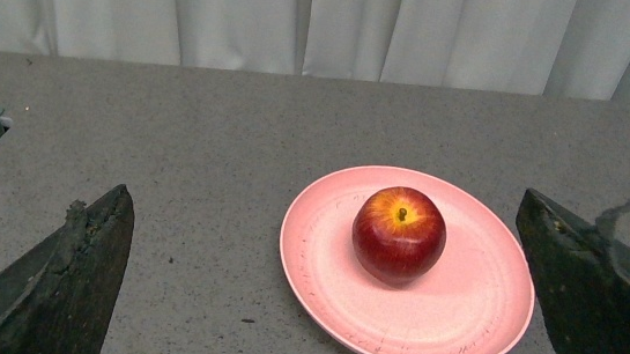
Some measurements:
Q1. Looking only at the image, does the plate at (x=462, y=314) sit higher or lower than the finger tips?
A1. lower

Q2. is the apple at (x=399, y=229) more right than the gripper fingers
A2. yes

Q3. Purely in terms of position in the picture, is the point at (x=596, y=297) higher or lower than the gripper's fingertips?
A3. lower

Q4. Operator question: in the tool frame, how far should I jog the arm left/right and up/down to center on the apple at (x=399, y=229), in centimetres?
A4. right by 9.0; down by 20.5

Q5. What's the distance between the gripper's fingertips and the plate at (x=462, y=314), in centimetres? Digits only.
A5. 35.5

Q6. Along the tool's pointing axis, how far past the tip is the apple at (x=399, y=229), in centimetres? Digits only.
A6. 20.6

